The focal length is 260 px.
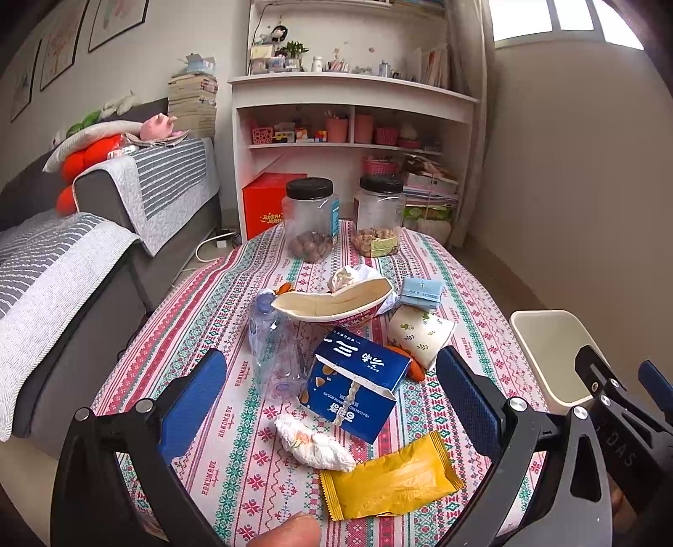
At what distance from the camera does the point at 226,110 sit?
104.2cm

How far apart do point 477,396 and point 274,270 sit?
46.7cm

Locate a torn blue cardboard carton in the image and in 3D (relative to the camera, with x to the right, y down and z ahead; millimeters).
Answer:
(358, 385), at (26, 105, 238)

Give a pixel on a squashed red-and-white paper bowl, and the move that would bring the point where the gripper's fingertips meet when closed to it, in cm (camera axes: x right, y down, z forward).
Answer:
(335, 301), offset (0.4, -0.9, 15.7)

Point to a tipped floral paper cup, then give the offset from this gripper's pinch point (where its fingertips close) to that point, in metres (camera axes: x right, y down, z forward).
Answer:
(419, 335), offset (0.109, 0.036, 0.174)

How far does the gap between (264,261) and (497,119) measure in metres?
1.12

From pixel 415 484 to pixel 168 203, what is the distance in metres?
0.95

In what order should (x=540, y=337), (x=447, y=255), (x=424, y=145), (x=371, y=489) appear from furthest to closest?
(x=424, y=145), (x=447, y=255), (x=540, y=337), (x=371, y=489)

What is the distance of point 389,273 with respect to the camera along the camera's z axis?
49.9 cm

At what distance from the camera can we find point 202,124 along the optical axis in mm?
921

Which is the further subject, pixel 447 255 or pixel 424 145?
pixel 424 145

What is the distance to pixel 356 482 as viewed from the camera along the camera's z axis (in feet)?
0.59

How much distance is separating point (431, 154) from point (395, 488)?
1.35 m

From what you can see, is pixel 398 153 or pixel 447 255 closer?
pixel 447 255

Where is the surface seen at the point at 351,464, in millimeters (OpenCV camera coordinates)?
(18, 167, 188)

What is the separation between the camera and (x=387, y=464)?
0.20 metres

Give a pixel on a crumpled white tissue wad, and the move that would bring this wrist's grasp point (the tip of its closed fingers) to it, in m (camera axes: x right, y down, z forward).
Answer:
[313,446], offset (-0.016, 0.119, 0.070)

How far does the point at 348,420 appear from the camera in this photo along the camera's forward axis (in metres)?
0.23

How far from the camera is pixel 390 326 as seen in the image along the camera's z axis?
0.33 metres

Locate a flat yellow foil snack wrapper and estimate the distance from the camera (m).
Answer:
[389, 480], 0.179 m

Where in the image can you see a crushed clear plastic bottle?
(274, 349)

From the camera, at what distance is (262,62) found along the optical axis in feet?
2.76

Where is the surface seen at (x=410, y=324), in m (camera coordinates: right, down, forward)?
(0.100, 0.058, 0.316)
